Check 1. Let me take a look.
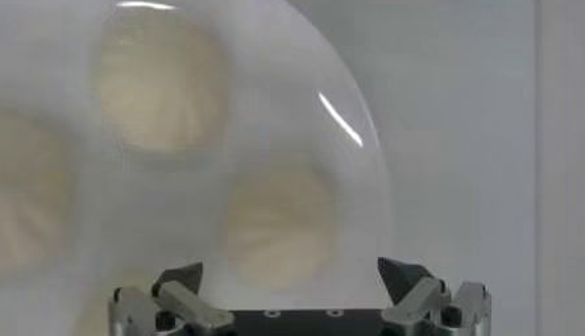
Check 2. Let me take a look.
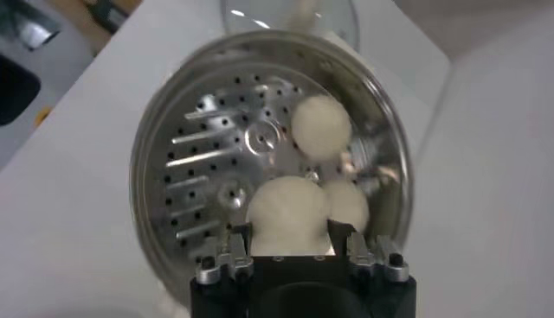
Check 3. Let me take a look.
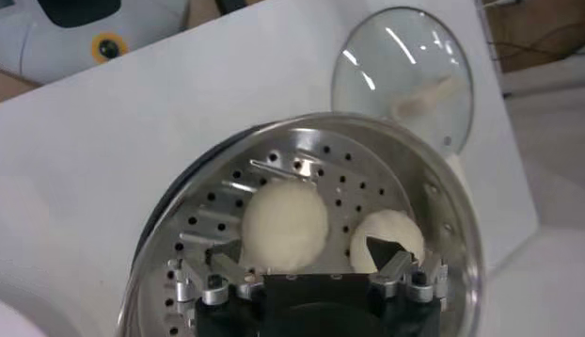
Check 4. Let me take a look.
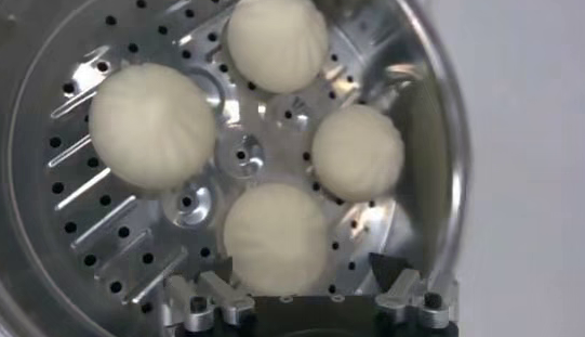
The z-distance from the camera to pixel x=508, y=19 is 17 inches.
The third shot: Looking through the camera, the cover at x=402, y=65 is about 20 inches away.
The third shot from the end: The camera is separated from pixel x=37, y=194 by 15 inches.
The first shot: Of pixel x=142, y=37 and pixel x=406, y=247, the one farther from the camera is pixel x=406, y=247.
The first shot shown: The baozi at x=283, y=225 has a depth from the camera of 12 inches.
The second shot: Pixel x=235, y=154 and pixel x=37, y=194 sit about 11 inches from each other.
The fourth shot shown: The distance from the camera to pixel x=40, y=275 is 8 inches.
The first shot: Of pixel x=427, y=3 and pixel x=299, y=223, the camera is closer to pixel x=299, y=223.
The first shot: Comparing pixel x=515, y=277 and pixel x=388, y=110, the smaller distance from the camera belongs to pixel x=388, y=110.
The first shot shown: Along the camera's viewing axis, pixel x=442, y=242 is 15 inches out.
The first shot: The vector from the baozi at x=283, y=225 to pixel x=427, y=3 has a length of 9 inches.
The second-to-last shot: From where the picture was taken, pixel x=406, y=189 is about 13 inches away.
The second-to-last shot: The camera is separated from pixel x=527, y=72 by 44 inches.
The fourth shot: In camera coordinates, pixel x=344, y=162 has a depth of 10 inches.
